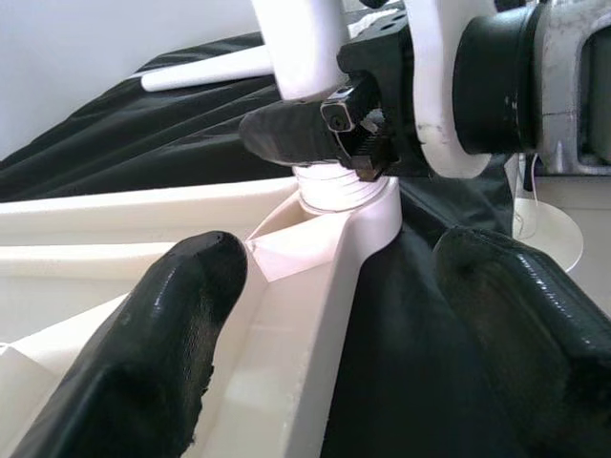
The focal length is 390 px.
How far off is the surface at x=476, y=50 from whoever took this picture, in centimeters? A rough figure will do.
Approx. 11 cm.
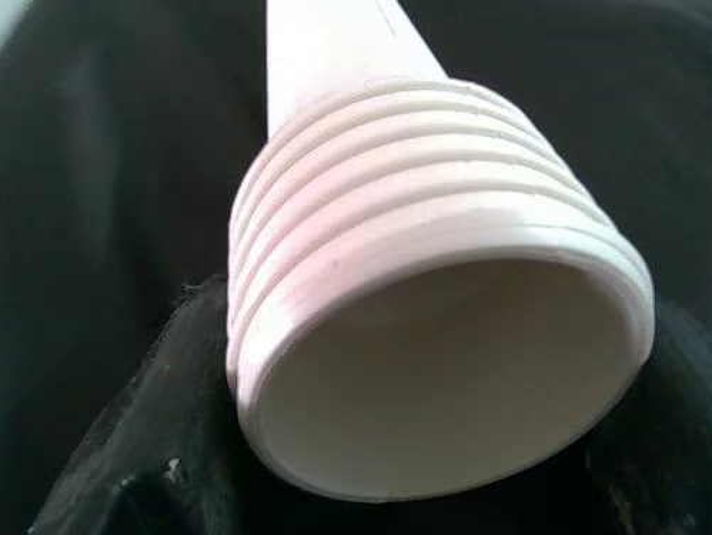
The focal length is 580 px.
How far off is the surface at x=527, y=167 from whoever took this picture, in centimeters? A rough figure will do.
Approx. 6 cm.
